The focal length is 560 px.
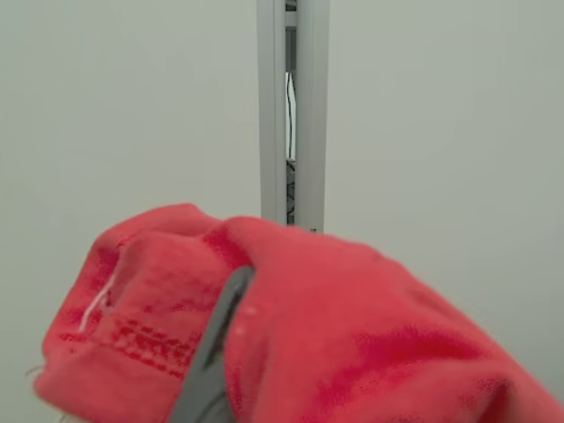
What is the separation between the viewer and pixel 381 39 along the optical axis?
627 millimetres

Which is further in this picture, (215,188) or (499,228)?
(499,228)

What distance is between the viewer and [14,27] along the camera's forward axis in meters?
0.56

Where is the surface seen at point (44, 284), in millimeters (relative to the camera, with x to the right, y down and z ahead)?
(-274, 84, 626)

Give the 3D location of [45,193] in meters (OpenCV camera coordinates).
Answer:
(-0.258, -0.019, 0.602)

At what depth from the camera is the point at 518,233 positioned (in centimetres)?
72.9

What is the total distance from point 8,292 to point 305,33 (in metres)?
0.44

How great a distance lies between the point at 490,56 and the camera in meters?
0.66

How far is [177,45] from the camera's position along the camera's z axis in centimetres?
59.2

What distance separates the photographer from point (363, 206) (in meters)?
0.68

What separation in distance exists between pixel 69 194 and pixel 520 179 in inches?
21.44

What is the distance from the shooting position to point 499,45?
2.147 ft

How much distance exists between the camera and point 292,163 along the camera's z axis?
0.66 meters

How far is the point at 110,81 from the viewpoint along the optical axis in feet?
1.92

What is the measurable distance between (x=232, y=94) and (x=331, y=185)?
0.16 meters

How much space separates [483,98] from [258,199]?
293 millimetres

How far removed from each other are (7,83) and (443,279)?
0.56m

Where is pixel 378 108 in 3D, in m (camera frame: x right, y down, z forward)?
(0.110, -0.118, 0.648)

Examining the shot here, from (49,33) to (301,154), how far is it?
11.52 inches
